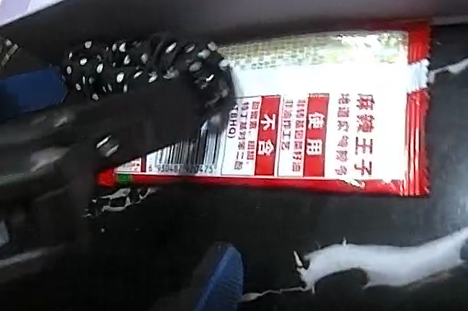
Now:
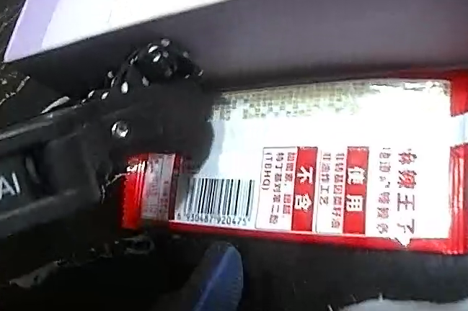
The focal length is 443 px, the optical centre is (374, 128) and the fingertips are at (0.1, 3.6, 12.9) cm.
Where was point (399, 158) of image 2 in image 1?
[357, 103]
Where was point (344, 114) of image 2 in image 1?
[306, 64]
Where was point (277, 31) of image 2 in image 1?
out of view
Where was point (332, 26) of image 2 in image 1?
out of view
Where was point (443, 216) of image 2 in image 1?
[400, 158]
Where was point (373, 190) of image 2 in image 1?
[333, 134]
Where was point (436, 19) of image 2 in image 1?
out of view
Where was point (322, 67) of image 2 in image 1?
[289, 21]
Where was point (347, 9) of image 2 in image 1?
out of view
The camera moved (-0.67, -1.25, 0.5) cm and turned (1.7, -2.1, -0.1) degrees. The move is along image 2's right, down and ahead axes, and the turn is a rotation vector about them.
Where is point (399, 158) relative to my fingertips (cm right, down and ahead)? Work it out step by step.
In image 1: (357, 103)
Lens distortion: small
With the camera's turn undone = (357, 103) rotated by (-1.7, 2.1, 0.1) degrees = (373, 116)
Shift in y = 116 - 158 = -42 px
Pixels from centre = 116 - 128 = -12 px
Depth = (focal length × move down - pixels from centre × move ahead) / shift = (443 × (-1.25) - (-12) × 0.5) / (-42) = (-553.75 - (-6)) / (-42) = -547.75 / (-42) = 13.0 cm
Right of the camera = (x - centre x) × depth / focal length = (399 - 374) × 13.0 / 443 = 0.7 cm
Down from the camera = (y - centre y) × depth / focal length = (158 - 128) × 13.0 / 443 = 0.9 cm
From the fingertips = (right, down, depth) - fingertips = (0.7, 0.9, 13.0) - (0.1, 3.6, 12.9) = (0.6, -2.7, 0.1) cm
Between the fingers? no
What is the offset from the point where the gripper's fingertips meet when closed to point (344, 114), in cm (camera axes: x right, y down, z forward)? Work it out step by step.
In image 1: (306, 64)
Lens distortion: small
With the camera's turn undone = (306, 64) rotated by (-1.7, 2.1, 0.1) degrees = (323, 78)
Shift in y = 78 - 114 = -36 px
Pixels from centre = 78 - 128 = -50 px
Depth = (focal length × move down - pixels from centre × move ahead) / shift = (443 × (-1.25) - (-50) × 0.5) / (-36) = (-553.75 - (-25)) / (-36) = -528.75 / (-36) = 14.7 cm
Right of the camera = (x - centre x) × depth / focal length = (344 - 374) × 14.7 / 443 = -1.0 cm
Down from the camera = (y - centre y) × depth / focal length = (114 - 128) × 14.7 / 443 = -0.5 cm
From the fingertips = (right, down, depth) - fingertips = (-1.0, -0.5, 14.7) - (0.1, 3.6, 12.9) = (-1.1, -4.1, 1.8) cm
Between the fingers? no
